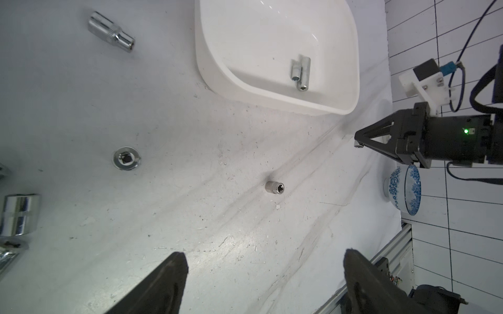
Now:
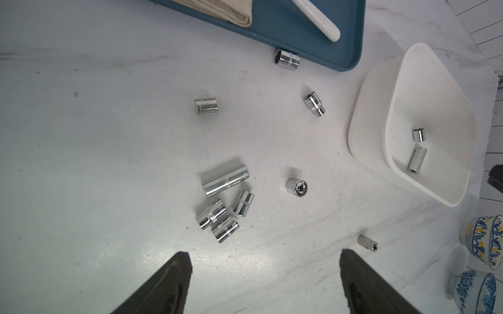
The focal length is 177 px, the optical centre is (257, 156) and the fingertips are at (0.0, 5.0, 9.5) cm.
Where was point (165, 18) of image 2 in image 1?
out of view
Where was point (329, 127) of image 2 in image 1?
[164, 65]
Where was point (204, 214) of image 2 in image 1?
out of view
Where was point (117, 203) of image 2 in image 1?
out of view
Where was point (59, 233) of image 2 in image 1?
out of view
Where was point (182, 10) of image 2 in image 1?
out of view
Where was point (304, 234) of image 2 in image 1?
[180, 211]
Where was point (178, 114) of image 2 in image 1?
out of view
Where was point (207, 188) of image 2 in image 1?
out of view
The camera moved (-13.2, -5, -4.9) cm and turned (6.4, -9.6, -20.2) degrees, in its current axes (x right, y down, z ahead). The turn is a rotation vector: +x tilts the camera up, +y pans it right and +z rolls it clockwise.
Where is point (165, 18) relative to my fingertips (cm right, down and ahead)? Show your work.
Same point in image 1: out of view, so can't triangulate
Estimated depth ≈ 16.0 cm
Right of the camera ≈ -8.4 cm
Down from the camera ≈ -11.7 cm
From the fingertips = (right, down, depth) − fingertips = (-8.4, -11.7, 16.0) − (0.0, 5.0, 9.5) = (-8.4, -16.7, 6.5) cm
Would the fingertips close on that exact spot? no
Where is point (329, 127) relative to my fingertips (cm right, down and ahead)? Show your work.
Same point in image 1: (164, 65)
Lens distortion: small
Without the rotation = (164, 65) rotated by (-6.4, 9.6, 20.2) degrees = (231, 74)
Parallax in x = 231 − 329 = -98 px
Pixels from centre = 231 − 257 = -26 px
Depth = (focal length × move right − pixels from centre × move ahead) ÷ parallax = (177 × (-13.2) − (-26) × (-4.9)) ÷ (-98) = (-2336.4 − 127.4) ÷ (-98) = -2463.8 ÷ (-98) = 25.1 cm
Right of the camera ≈ 10.2 cm
Down from the camera ≈ -3.9 cm
From the fingertips = (right, down, depth) − fingertips = (10.2, -3.9, 25.1) − (0.0, 5.0, 9.5) = (10.2, -8.9, 15.6) cm
Would the fingertips close on that exact spot? no
